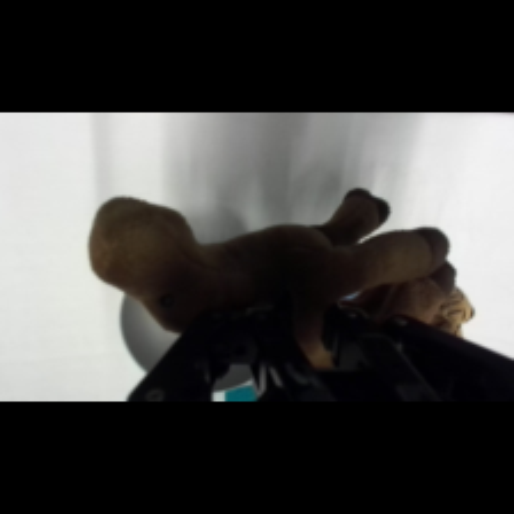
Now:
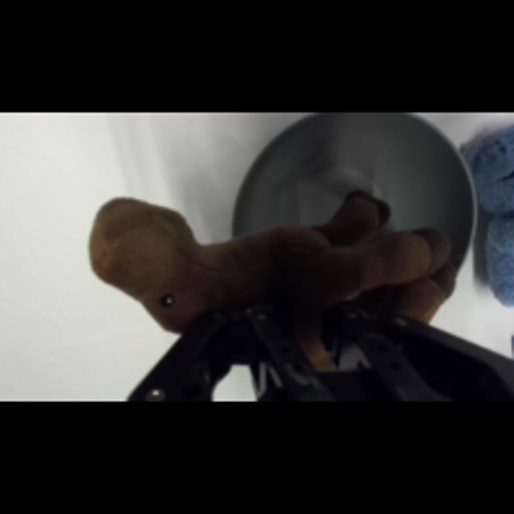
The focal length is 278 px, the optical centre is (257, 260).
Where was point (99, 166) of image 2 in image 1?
[23, 226]
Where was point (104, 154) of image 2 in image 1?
[29, 218]
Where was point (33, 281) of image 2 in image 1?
out of view
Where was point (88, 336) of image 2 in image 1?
out of view
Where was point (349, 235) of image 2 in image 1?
moved
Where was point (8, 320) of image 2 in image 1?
out of view
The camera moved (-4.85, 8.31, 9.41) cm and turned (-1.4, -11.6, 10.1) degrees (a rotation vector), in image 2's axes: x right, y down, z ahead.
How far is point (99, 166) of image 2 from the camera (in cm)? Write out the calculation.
In image 1: (23, 226)
Lens distortion: small
Without the rotation = (23, 226) rotated by (1.4, 11.6, -10.1) degrees = (103, 256)
Shift in y = 256 - 166 = 90 px
Pixels from centre = 256 - 260 = -4 px
Depth = (focal length * move down - pixels from centre * move ahead) / shift = (278 * 8.31 - (-4) * 9.41) / 90 = (2310.18 - (-37.64)) / 90 = 2347.82 / 90 = 26.1 cm
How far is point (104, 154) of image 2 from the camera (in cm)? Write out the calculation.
In image 1: (29, 218)
Lens distortion: small
Without the rotation = (29, 218) rotated by (1.4, 11.6, -10.1) degrees = (106, 248)
Shift in y = 248 - 154 = 94 px
Pixels from centre = 248 - 260 = -12 px
Depth = (focal length * move down - pixels from centre * move ahead) / shift = (278 * 8.31 - (-12) * 9.41) / 94 = (2310.18 - (-112.92)) / 94 = 2423.1 / 94 = 25.8 cm
